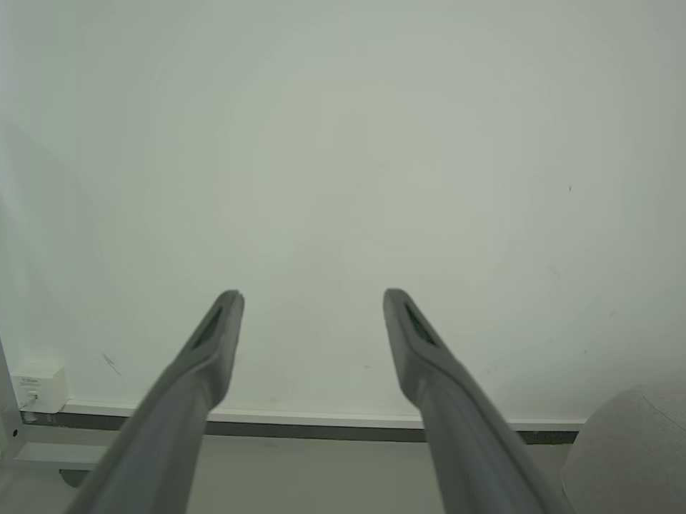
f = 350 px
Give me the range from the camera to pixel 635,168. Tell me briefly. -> Looks like 688 millimetres.
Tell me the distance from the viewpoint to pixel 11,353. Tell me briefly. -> It's about 623 millimetres away.
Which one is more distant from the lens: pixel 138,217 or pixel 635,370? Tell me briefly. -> Pixel 635,370 is farther.
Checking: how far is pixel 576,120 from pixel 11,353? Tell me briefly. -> Approximately 1178 millimetres.
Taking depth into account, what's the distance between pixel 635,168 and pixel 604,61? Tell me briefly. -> It's about 205 millimetres.
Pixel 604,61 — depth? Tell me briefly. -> About 626 millimetres.
